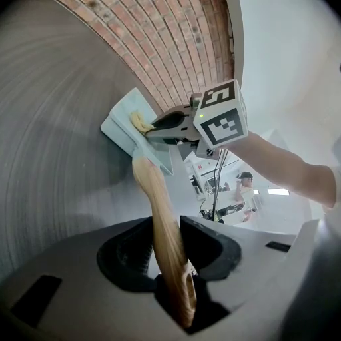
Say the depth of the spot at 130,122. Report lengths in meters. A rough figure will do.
around 0.19 meters
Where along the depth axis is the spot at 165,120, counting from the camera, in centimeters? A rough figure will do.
around 21 centimeters
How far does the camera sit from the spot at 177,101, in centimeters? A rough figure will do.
around 72 centimeters
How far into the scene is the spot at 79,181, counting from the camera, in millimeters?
around 70 millimeters
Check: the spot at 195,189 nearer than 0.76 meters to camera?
no
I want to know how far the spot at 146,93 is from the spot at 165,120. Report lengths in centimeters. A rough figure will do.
around 47 centimeters
